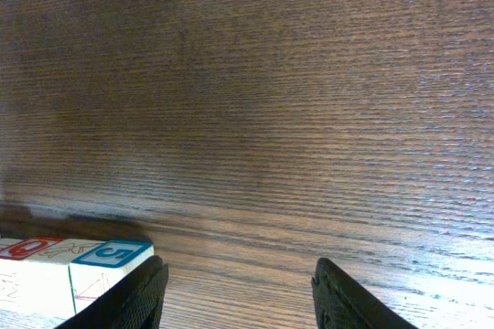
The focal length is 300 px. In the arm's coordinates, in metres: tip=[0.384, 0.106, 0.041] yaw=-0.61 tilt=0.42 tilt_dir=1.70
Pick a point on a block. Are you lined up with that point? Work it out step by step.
Block: pixel (99, 269)
Where the gripper would land: (268, 224)
Offset right in the picture ≈ -0.073 m
Offset up in the picture ≈ -0.021 m
Picture right, in the arm's axes = (cos(yaw), sin(yaw)) = (cos(-0.61), sin(-0.61)) = (0.820, -0.573)
Picture up, in the arm's axes = (-sin(yaw), cos(yaw)) = (0.573, 0.820)
Move = offset right × picture right + offset up × picture up = -0.073 × (0.820, -0.573) + (-0.021) × (0.573, 0.820) = (-0.072, 0.025) m
Target = tip + move = (0.384, 0.106) + (-0.072, 0.025) = (0.312, 0.131) m
Length of the move = √((-0.072)² + 0.025²) = 0.076 m
Lined up (within 0.02 m)? 0.076 ≥ 0.02, so no
